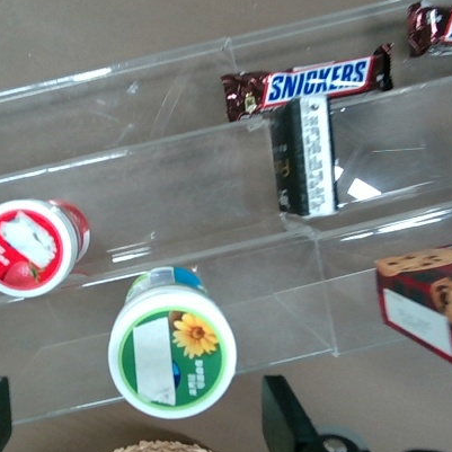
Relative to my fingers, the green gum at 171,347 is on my right.
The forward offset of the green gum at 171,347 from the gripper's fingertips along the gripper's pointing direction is 2.8 centimetres.
